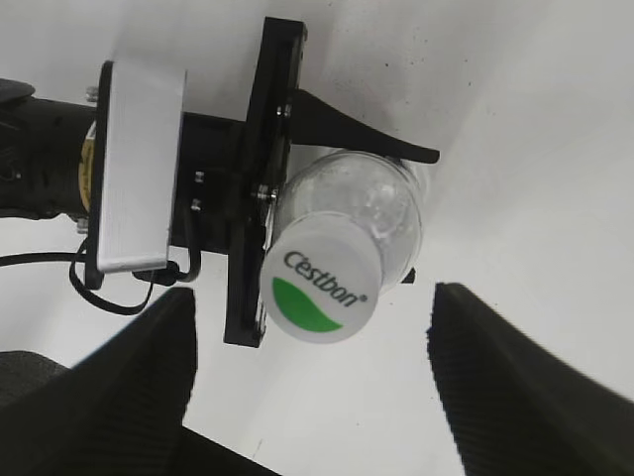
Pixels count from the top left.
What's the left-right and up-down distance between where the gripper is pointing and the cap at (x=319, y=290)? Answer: That's 0.1 inches right and 0.2 inches up.
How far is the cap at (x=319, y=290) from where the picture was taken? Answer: I'd estimate 4.9 inches.
